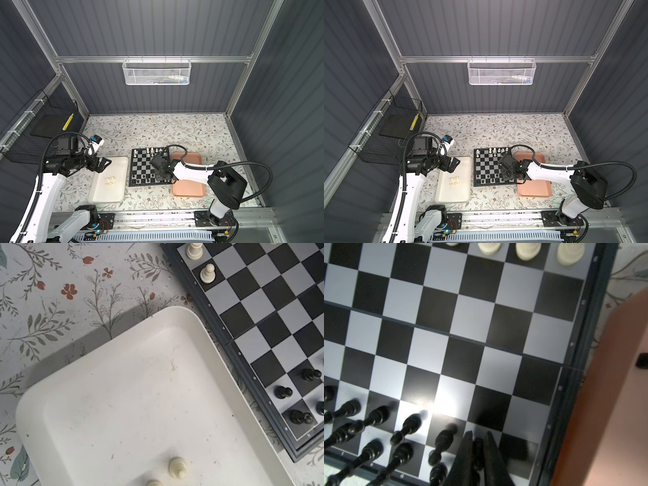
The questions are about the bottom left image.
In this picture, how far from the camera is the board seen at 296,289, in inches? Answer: 12.1 in.
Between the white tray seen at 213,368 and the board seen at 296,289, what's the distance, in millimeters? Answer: 122 mm.
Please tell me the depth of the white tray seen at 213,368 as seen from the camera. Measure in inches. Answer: 11.9 in.
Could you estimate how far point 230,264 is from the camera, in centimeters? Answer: 31.2 cm.
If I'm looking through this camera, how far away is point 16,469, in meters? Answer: 0.306 m.
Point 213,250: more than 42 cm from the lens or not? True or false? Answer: False.
